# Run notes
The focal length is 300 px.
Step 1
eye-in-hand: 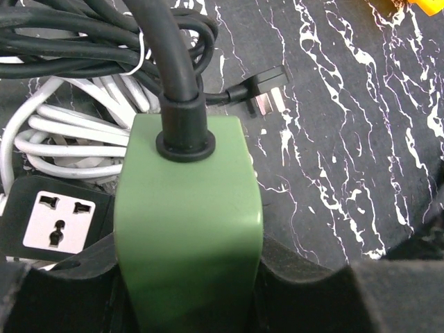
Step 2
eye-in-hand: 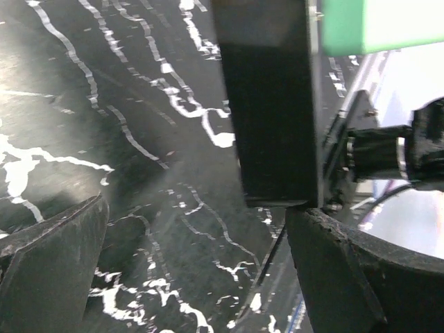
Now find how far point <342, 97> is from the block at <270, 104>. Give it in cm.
33
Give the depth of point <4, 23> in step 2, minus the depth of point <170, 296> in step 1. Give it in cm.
5
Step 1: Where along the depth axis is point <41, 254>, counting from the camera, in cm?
17
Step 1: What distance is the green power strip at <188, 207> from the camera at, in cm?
8
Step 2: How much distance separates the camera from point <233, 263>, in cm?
24
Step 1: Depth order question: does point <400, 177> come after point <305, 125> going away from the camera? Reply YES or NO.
YES
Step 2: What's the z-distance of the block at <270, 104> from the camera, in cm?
10
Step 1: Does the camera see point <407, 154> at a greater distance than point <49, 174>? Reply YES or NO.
YES
